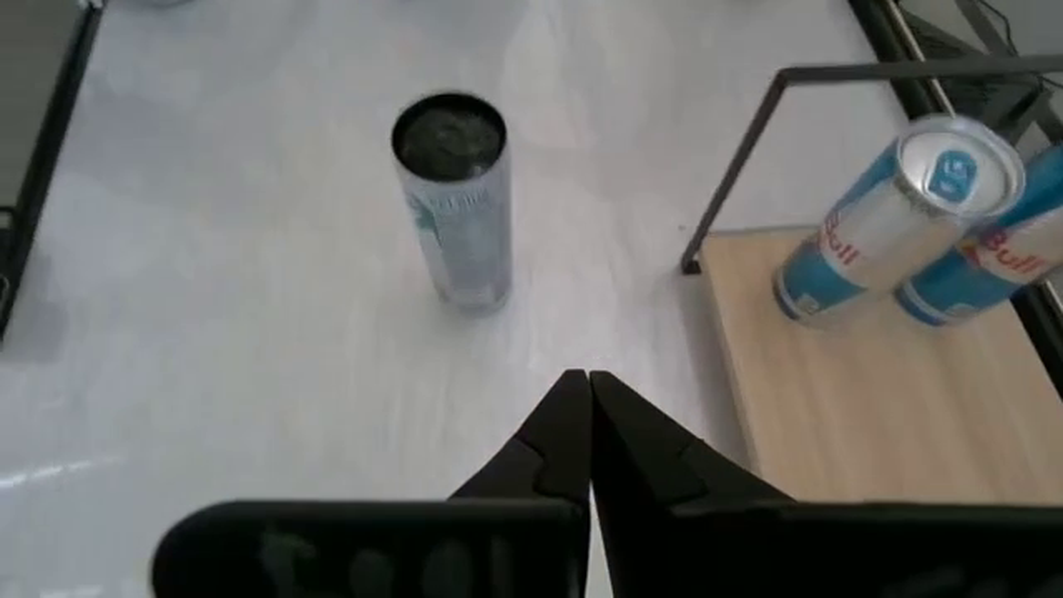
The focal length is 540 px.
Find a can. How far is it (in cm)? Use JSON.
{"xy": [449, 133], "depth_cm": 25.5}
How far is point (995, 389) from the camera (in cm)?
32.6
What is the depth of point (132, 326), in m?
0.375
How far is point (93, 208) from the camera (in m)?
0.416
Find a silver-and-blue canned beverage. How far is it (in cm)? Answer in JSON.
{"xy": [942, 181], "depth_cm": 22.6}
